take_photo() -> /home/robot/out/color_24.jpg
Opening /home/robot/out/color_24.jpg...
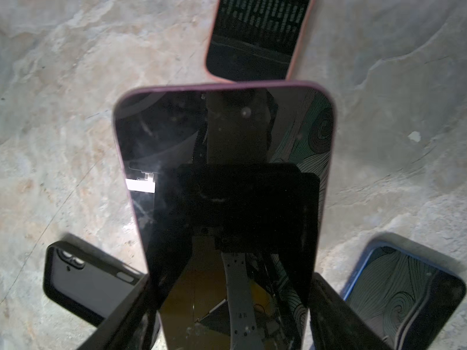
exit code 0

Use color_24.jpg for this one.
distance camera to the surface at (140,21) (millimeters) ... 182
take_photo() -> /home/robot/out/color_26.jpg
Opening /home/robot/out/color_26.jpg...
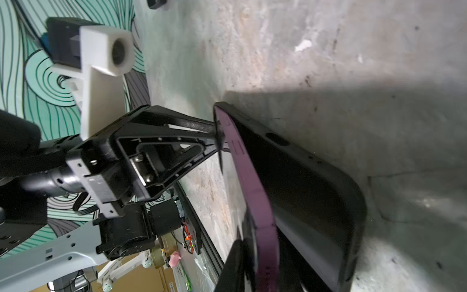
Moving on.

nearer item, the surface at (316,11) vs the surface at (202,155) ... surface at (316,11)
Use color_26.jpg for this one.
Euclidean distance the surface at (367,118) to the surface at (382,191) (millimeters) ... 30
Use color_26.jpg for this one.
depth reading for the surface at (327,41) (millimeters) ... 86
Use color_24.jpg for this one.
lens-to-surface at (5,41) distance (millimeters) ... 212
